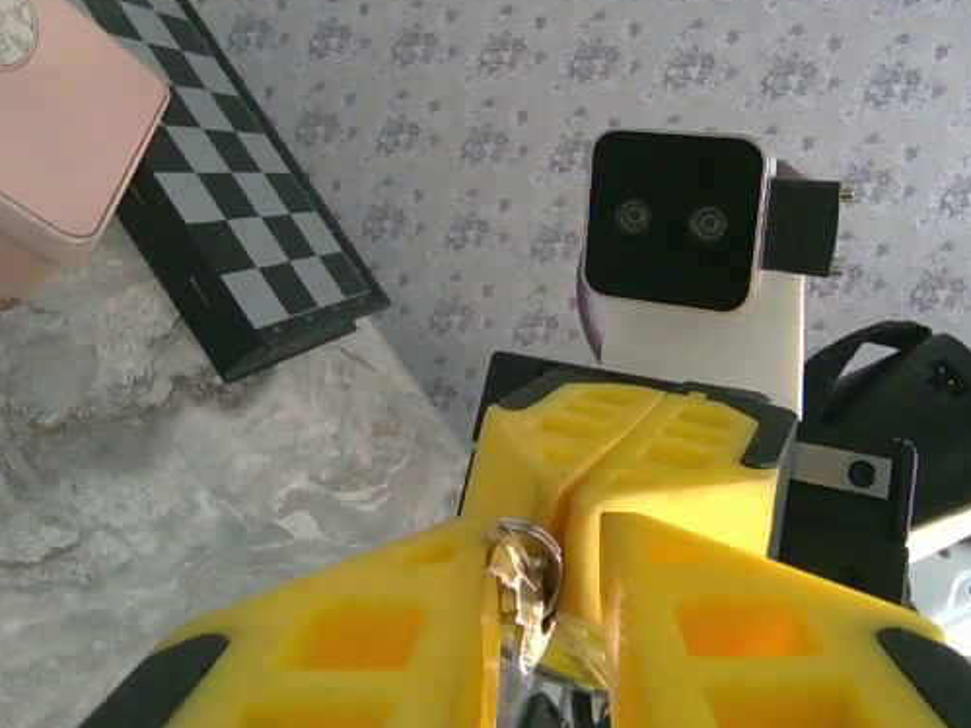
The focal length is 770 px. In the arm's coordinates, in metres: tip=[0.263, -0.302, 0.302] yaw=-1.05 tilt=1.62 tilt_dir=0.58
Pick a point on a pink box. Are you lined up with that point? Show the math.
Pink box: at (32, 115)
Spot straight below the gripper: (533, 564)
Offset right in the image ≈ -0.156 m
Offset up in the image ≈ 0.283 m
Image right, in the arm's axes = (cos(yaw), sin(yaw)) = (cos(-1.05), sin(-1.05)) = (0.498, -0.867)
Image up, in the arm's axes = (-sin(yaw), cos(yaw)) = (0.867, 0.498)
Move = offset right · image right + offset up · image up = -0.156 · (0.498, -0.867) + 0.283 · (0.867, 0.498) = (0.168, 0.276) m
New position = tip + move = (0.263, -0.302) + (0.168, 0.276) = (0.431, -0.026) m
Distance to move = √(0.168² + 0.276²) = 0.323 m
Lined up (within 0.02 m)? 0.323 ≥ 0.02, so no
